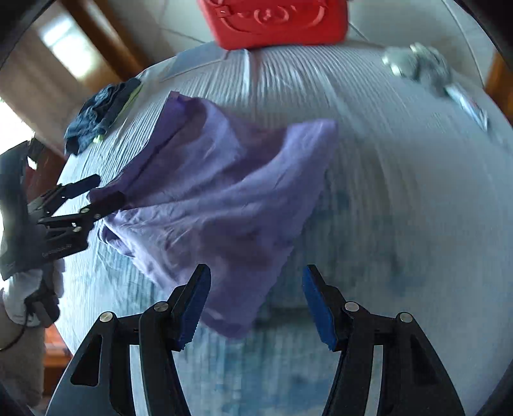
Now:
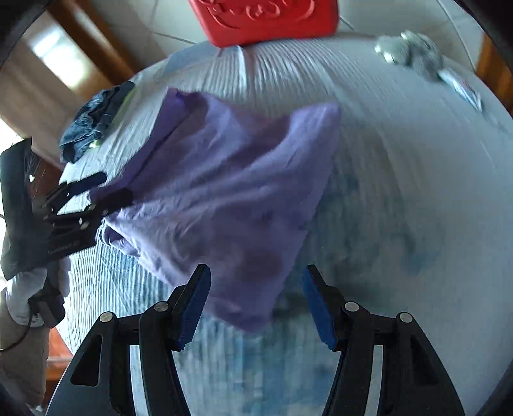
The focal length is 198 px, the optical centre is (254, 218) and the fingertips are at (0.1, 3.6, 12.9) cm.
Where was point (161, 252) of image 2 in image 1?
[153, 257]
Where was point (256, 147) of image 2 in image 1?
[251, 160]
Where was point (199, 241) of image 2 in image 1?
[188, 252]
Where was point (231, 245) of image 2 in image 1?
[216, 258]
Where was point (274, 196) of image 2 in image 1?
[262, 214]
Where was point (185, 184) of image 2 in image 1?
[179, 193]
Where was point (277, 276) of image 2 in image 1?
[261, 288]
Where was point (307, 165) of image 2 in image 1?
[298, 183]
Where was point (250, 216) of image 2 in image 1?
[238, 231]
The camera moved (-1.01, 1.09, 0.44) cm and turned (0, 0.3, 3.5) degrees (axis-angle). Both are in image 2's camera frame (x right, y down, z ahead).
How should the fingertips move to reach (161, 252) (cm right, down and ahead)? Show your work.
Match in image 1: (153, 257)
Lens distortion: too large to triangulate
Depth ≈ 15.2 cm
Right of the camera ≈ -7.8 cm
Down from the camera ≈ 2.9 cm
Offset = (right, down, depth) - fingertips = (-7.8, 2.9, 15.2) - (0.1, 3.6, 12.9) = (-7.9, -0.7, 2.3) cm
Between the fingers? no
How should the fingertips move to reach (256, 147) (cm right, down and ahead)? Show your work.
Match in image 1: (251, 160)
Lens distortion: too large to triangulate
Depth ≈ 18.0 cm
Right of the camera ≈ 0.2 cm
Down from the camera ≈ -6.8 cm
Offset = (right, down, depth) - fingertips = (0.2, -6.8, 18.0) - (0.1, 3.6, 12.9) = (0.1, -10.4, 5.1) cm
Between the fingers? no
